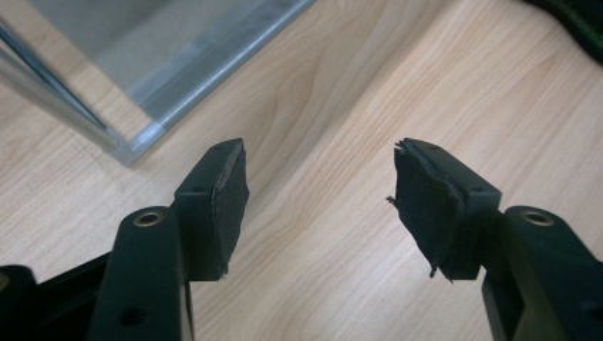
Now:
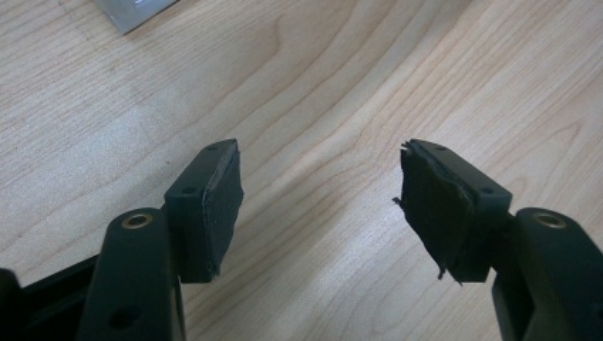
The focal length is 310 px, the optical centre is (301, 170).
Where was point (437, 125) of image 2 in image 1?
[340, 192]
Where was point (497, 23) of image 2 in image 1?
[381, 110]
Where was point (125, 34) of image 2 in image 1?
[130, 166]
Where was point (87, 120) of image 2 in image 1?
[110, 224]
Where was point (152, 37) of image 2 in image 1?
[145, 165]
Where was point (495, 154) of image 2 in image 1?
[386, 206]
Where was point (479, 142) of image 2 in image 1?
[373, 200]
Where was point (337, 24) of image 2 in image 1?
[263, 134]
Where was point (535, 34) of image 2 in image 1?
[413, 112]
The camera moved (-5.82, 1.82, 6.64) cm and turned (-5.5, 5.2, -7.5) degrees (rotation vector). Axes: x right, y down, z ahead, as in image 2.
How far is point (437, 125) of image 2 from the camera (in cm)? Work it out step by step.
Match in image 1: (340, 192)
Lens distortion: small
With the camera's turn undone = (340, 192) rotated by (5.5, -5.2, 7.5) degrees = (310, 165)
Parallax in x = 310 - 437 = -127 px
Pixels from centre = 310 - 301 = 9 px
Depth = (focal length * move right - pixels from centre * move ahead) / parallax = (310 * (-5.82) - 9 * 6.64) / (-127) = (-1804.2 - 59.76) / (-127) = -1863.96 / (-127) = 14.7 cm
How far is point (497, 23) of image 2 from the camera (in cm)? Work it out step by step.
Match in image 1: (381, 110)
Lens distortion: small
With the camera's turn undone = (381, 110) rotated by (5.5, -5.2, 7.5) degrees = (362, 89)
Parallax in x = 362 - 497 = -135 px
Pixels from centre = 362 - 301 = 61 px
Depth = (focal length * move right - pixels from centre * move ahead) / parallax = (310 * (-5.82) - 61 * 6.64) / (-135) = (-1804.2 - 405.04) / (-135) = -2209.24 / (-135) = 16.4 cm
